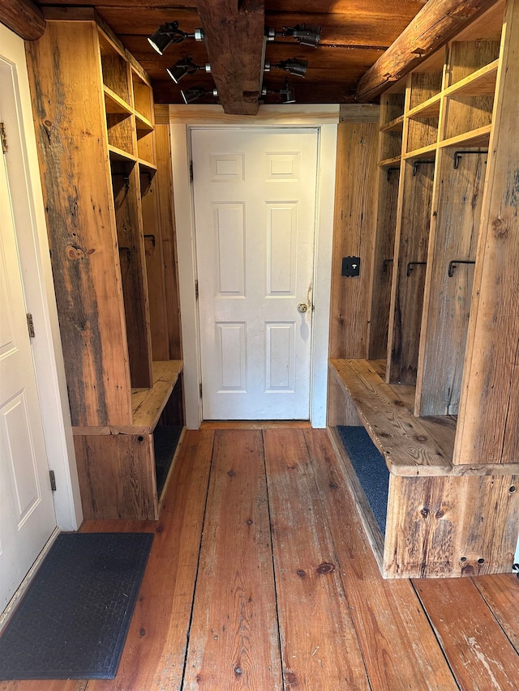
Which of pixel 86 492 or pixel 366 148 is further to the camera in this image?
pixel 366 148

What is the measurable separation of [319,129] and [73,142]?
165cm

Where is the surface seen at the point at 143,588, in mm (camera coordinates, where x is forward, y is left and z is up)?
(1899, 499, -1042)

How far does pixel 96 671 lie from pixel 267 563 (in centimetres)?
79

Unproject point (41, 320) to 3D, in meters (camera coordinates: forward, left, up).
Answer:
(1.95, 0.96, 0.11)

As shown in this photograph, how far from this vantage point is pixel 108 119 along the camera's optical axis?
93.5 inches

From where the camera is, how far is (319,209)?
9.82 ft

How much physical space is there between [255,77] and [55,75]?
0.84m

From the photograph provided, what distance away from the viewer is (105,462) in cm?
225

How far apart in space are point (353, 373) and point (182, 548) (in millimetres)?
1478

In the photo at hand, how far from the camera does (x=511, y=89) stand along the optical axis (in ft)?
4.78

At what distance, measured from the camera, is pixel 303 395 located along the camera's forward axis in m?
3.41

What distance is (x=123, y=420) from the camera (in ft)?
7.20

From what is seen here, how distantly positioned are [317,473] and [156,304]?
5.14ft

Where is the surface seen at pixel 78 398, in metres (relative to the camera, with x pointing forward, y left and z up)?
(2.17, 0.89, -0.26)

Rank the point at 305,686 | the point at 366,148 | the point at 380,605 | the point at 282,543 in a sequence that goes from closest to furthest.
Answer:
the point at 305,686 → the point at 380,605 → the point at 282,543 → the point at 366,148

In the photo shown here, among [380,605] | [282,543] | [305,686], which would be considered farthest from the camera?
[282,543]

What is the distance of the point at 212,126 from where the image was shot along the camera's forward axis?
2877 mm

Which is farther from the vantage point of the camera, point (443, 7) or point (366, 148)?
point (366, 148)

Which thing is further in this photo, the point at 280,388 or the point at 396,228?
the point at 280,388

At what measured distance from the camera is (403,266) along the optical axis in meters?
2.50

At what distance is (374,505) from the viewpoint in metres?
2.35

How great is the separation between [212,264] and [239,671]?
92.6 inches
